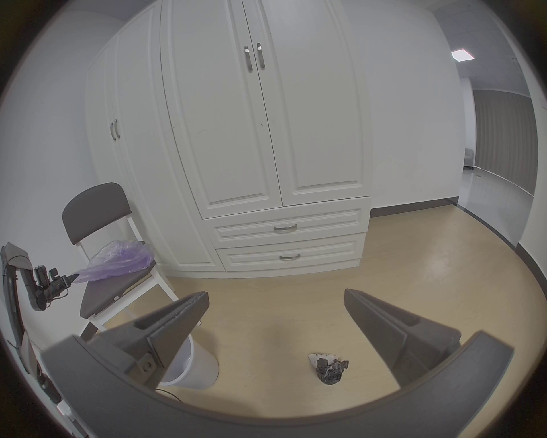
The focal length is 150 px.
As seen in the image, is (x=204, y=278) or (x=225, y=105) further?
(x=204, y=278)

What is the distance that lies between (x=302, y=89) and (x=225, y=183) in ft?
1.541

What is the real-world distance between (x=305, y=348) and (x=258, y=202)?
640mm

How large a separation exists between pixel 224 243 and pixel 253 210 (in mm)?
257

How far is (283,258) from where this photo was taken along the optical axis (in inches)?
30.12

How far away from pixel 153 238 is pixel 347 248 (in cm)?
115.2

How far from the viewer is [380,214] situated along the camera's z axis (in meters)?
1.205

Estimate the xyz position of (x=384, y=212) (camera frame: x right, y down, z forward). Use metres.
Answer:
(1.047, -0.063, 1.200)

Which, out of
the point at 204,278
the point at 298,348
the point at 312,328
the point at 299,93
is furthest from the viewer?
the point at 204,278

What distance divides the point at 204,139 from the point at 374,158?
3.883ft

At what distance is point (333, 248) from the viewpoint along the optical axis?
71.4 centimetres

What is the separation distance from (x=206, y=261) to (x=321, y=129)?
0.895m

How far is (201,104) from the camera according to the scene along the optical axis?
1.454 feet

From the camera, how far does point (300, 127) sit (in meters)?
0.476

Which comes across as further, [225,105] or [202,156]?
[202,156]

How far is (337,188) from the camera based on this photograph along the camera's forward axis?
22.53 inches

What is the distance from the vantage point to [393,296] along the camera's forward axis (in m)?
0.557

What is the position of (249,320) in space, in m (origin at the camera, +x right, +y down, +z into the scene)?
(-0.120, 0.490, 0.626)

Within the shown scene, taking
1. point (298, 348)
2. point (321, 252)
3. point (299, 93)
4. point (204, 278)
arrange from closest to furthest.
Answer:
point (299, 93) < point (298, 348) < point (321, 252) < point (204, 278)

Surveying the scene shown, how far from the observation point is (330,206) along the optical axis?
0.604 metres

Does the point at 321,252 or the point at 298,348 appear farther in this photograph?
the point at 321,252

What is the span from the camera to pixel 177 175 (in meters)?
0.581

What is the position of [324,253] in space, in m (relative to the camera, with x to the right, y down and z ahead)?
(0.262, 0.177, 0.735)
